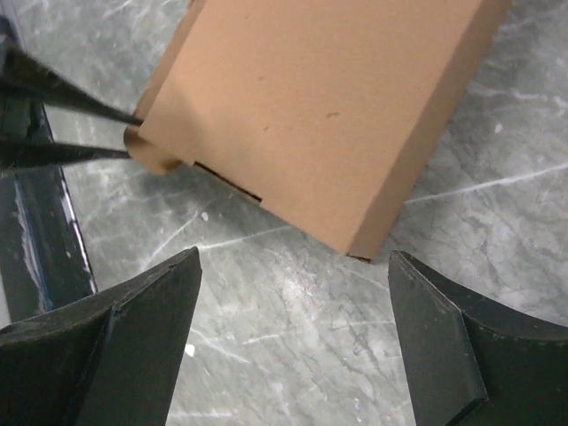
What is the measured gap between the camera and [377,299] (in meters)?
0.25

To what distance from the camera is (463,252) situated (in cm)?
22.9

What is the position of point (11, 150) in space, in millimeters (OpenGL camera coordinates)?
(-155, 36, -229)

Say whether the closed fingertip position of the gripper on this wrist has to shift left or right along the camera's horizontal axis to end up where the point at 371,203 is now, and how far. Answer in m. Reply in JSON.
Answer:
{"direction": "right", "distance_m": 0.041}

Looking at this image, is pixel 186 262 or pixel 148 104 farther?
pixel 148 104

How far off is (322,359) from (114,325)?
198 millimetres

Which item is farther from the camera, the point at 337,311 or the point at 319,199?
the point at 337,311

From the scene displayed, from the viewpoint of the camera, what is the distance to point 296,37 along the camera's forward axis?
0.23m

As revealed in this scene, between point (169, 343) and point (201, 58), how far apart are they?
211 millimetres

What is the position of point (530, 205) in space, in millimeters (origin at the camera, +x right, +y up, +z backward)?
(145, 4, -216)

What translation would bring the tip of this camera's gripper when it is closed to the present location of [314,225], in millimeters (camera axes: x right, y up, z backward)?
(13, 11, -61)

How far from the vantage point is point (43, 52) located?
0.48m

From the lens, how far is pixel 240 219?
30.7cm

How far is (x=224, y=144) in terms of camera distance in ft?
0.81

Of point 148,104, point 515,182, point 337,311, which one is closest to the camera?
point 515,182

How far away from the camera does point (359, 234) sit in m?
0.20

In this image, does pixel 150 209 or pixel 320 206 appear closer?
pixel 320 206

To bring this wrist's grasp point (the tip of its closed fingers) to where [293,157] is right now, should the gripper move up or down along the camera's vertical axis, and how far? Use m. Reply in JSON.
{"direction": "up", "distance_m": 0.050}

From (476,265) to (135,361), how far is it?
200 millimetres

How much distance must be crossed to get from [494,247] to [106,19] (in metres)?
0.45

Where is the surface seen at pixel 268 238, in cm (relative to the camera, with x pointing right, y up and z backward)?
(-1.1, -1.9, -29.3)

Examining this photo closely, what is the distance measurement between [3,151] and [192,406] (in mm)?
215

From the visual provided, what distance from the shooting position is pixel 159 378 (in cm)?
11.0

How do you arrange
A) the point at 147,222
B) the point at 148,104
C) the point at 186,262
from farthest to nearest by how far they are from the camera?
the point at 147,222, the point at 148,104, the point at 186,262

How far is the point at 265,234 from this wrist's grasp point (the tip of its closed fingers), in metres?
0.15

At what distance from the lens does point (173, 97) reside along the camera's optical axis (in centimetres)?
27.4

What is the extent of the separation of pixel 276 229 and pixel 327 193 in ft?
0.29
